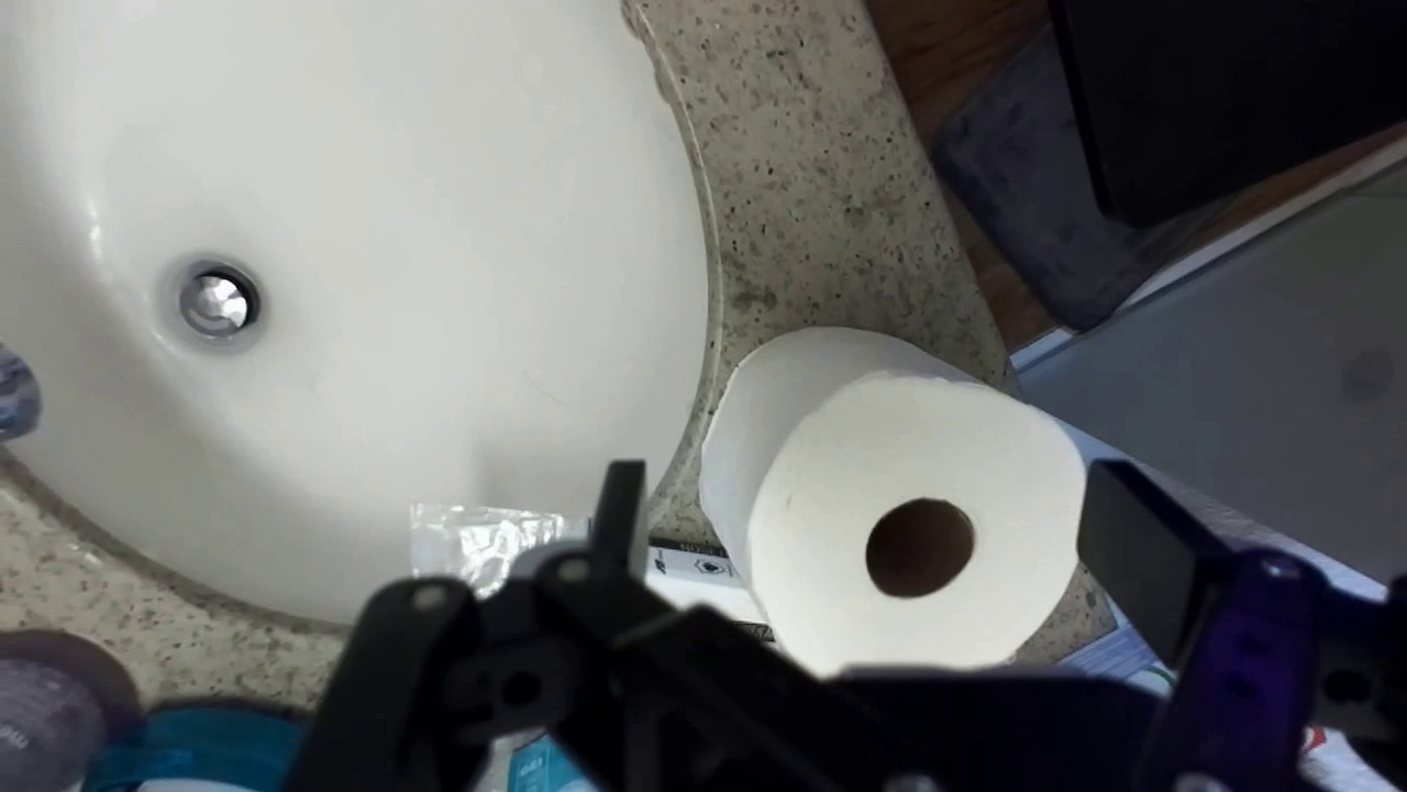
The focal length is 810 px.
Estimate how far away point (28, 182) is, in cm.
42.6
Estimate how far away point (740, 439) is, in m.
0.337
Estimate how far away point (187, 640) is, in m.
0.392
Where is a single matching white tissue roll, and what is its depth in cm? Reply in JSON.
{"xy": [901, 474], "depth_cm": 29.5}
